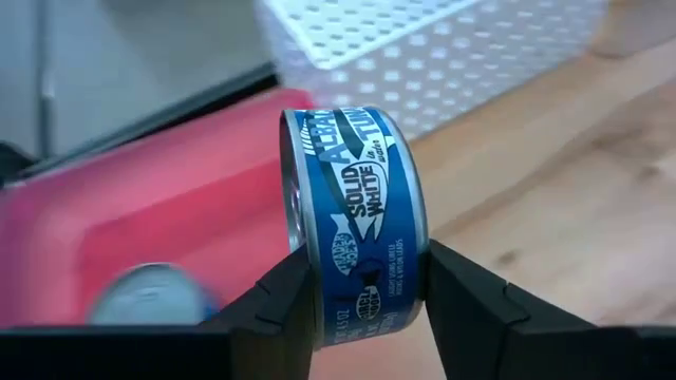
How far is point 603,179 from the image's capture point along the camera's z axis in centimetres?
28.1

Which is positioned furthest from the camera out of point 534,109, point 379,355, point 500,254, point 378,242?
point 534,109

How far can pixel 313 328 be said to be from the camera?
8.6cm

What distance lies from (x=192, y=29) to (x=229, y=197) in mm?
2010

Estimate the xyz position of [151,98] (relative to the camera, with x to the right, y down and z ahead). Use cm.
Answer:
(-94.0, -46.9, 168.6)

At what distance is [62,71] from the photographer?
1.868 meters

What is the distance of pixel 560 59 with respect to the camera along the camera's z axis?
0.339 meters

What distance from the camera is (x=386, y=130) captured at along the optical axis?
0.103 meters

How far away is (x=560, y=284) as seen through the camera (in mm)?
245

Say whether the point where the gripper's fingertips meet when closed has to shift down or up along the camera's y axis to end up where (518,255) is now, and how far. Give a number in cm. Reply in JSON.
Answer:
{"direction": "down", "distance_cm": 2.9}

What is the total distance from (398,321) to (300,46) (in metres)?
0.185

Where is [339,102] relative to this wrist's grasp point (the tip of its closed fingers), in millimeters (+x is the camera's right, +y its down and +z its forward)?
(-11, -80, 123)

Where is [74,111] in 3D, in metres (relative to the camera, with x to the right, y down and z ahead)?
(-1.338, -0.411, 1.699)

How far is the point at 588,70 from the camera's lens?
341 millimetres

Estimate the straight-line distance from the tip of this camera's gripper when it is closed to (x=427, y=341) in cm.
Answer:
16.0

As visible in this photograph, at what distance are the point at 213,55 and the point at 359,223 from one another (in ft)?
6.493

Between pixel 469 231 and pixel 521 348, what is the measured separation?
8.97 inches

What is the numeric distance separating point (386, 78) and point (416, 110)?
57mm

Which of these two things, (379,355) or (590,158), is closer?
(379,355)

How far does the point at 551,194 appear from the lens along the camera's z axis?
28.0cm

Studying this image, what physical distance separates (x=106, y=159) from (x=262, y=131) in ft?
0.414

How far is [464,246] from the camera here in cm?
26.7

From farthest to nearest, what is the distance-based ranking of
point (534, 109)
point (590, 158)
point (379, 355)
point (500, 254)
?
point (534, 109), point (590, 158), point (500, 254), point (379, 355)

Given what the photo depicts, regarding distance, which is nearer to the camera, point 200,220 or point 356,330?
point 356,330

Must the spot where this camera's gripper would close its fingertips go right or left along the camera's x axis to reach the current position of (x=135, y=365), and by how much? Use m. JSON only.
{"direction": "left", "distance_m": 0.032}

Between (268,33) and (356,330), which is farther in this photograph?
(268,33)

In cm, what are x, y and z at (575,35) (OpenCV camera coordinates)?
(21.9, -14.7, 31.6)
